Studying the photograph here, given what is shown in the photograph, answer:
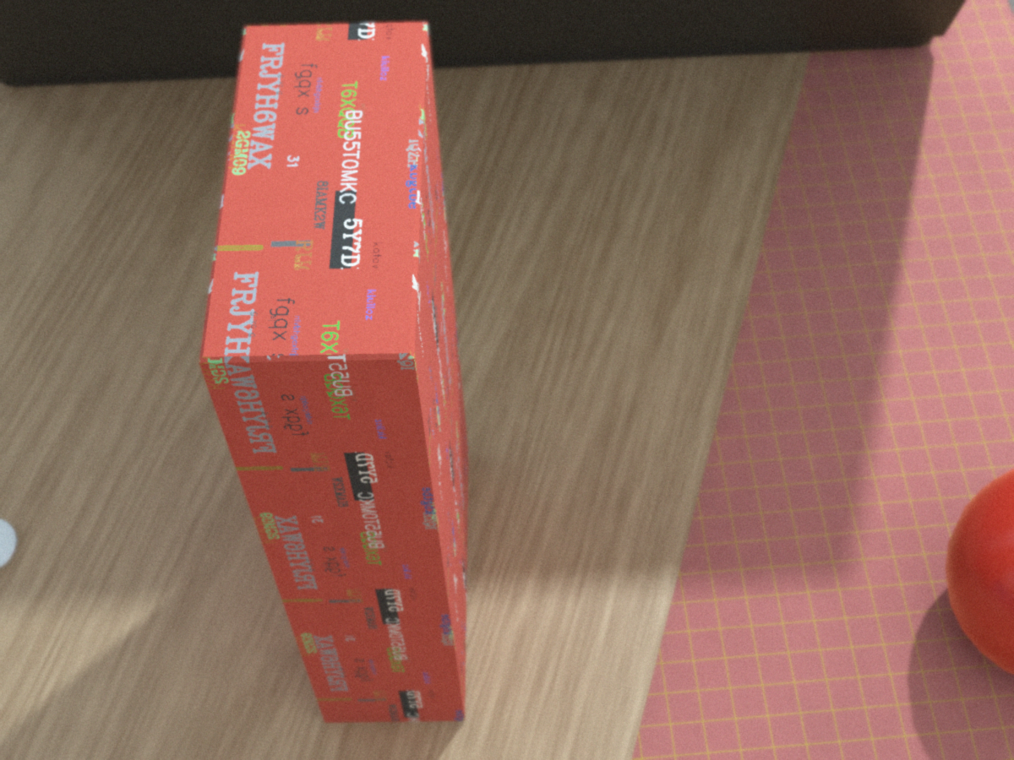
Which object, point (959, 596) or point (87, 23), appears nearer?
point (959, 596)

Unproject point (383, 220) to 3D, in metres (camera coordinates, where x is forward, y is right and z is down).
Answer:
(0.284, -0.023, -0.030)

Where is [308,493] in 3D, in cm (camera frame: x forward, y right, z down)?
(30.7, -4.0, 2.3)

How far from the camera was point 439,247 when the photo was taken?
0.342 meters

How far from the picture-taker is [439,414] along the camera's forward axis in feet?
1.089

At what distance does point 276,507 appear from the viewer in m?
0.312

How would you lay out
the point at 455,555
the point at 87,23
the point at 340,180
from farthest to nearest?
the point at 87,23
the point at 455,555
the point at 340,180

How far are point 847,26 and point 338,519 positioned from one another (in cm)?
30.7

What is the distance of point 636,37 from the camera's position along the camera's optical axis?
1.751 ft

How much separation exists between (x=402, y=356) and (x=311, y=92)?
68 millimetres

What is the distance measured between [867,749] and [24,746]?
22.9 cm

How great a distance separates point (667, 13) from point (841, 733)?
0.815 ft

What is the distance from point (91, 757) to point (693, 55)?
31.8cm

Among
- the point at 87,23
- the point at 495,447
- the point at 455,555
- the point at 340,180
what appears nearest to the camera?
the point at 340,180

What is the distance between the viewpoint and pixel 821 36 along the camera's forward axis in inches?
21.24

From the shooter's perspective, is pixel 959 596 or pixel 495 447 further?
pixel 495 447

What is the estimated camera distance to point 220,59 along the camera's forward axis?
1.764 feet

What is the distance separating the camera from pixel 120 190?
52.4 centimetres

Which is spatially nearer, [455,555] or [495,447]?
[455,555]

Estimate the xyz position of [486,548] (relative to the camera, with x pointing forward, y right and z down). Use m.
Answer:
(0.442, -0.006, 0.049)

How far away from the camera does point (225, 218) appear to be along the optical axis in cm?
28.6

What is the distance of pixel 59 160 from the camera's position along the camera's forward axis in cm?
53.2

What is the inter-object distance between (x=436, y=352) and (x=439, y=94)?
24.1 centimetres
